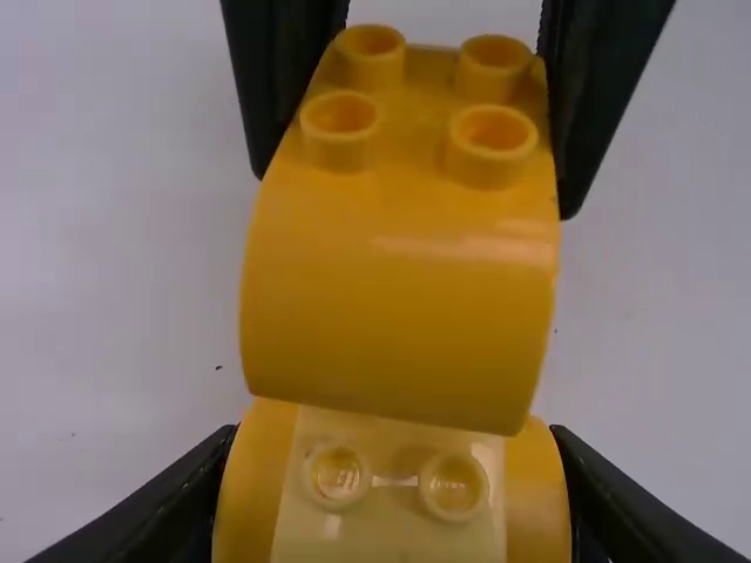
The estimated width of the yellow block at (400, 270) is 1.3 in.
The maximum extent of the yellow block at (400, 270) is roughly 1.9 in.
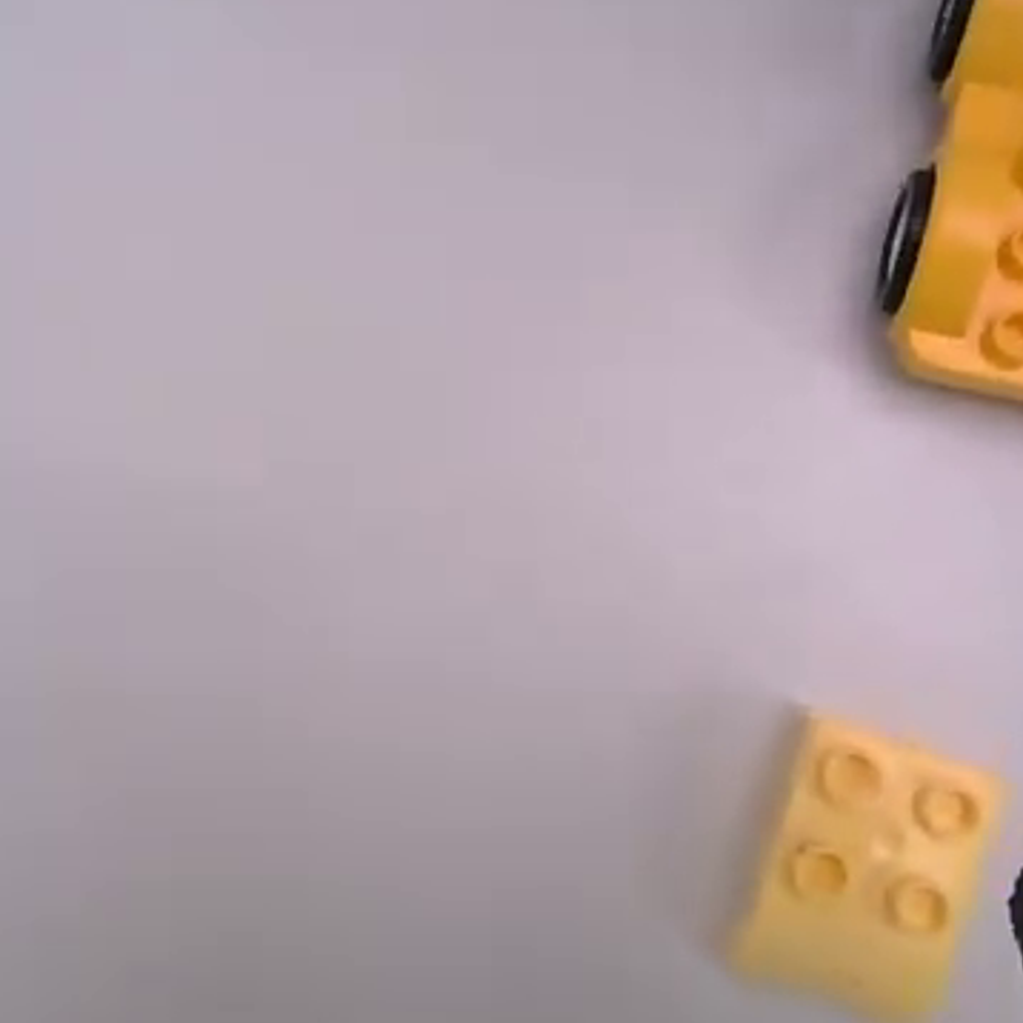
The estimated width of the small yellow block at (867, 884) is 1.3 in.
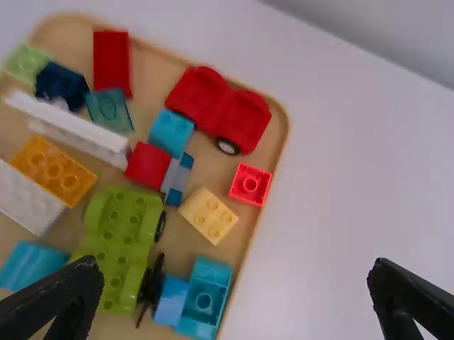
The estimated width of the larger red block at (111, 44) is 1.2 in.
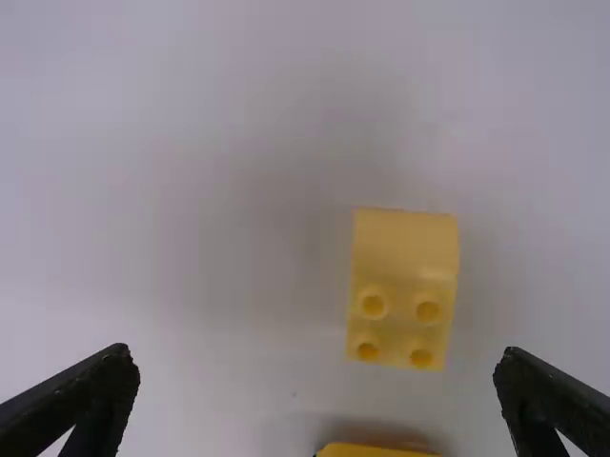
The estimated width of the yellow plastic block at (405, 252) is 1.1 in.
